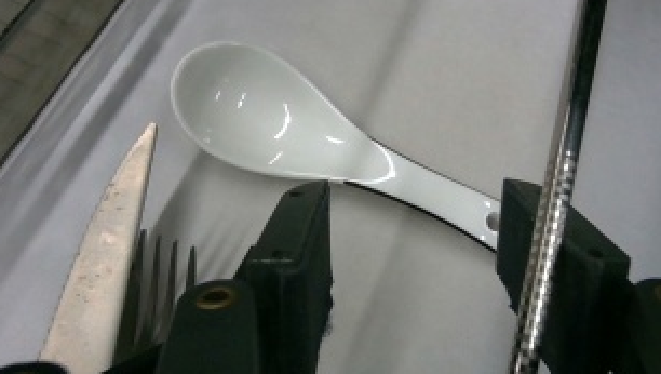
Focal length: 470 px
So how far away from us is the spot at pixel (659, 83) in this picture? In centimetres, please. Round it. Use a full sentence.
The spot at pixel (659, 83) appears at a camera distance of 17cm.

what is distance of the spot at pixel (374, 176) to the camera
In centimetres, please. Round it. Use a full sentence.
From where the picture was taken, the spot at pixel (374, 176) is about 15cm away.

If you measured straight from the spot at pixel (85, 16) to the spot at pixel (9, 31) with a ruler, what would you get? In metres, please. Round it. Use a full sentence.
The Euclidean distance from the spot at pixel (85, 16) to the spot at pixel (9, 31) measures 0.03m.

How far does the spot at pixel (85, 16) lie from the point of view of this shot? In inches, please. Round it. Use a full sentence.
The z-distance from the camera to the spot at pixel (85, 16) is 7in.

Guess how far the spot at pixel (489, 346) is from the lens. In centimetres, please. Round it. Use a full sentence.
The depth of the spot at pixel (489, 346) is 15cm.

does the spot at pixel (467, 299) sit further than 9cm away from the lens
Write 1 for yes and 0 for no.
1

